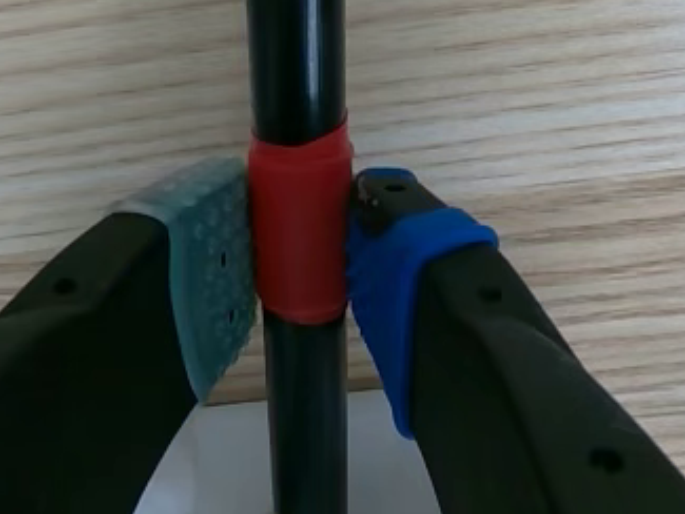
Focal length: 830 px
Question: What depth does the camera see the spot at pixel column 483, row 335 at? Reply in plain English.
Answer: The photo places the spot at pixel column 483, row 335 at a depth of 79 mm.

Question: distance from camera to the spot at pixel column 26, row 508? Reply in plain English.
Answer: The z-distance from the camera to the spot at pixel column 26, row 508 is 76 mm.

Question: How far is the spot at pixel column 441, row 435 from me, looking through this camera? Reply in plain English.
Answer: The spot at pixel column 441, row 435 appears at a camera distance of 92 mm.

Question: I'd like the distance from the camera to the spot at pixel column 119, row 426. Reply in plain English.
Answer: Along the camera's viewing axis, the spot at pixel column 119, row 426 is 91 mm out.

Question: What depth would a depth sensor at the camera report for the spot at pixel column 123, row 26? Reply in plain English.
Answer: The spot at pixel column 123, row 26 appears at a camera distance of 122 mm.

Question: Camera-to-spot at pixel column 24, row 171 range? Reply in plain English.
Answer: As far as I can tell, the spot at pixel column 24, row 171 is 136 mm from the camera.

Question: What's the depth to the spot at pixel column 536, row 312? Reply in plain English.
Answer: The photo places the spot at pixel column 536, row 312 at a depth of 84 mm.

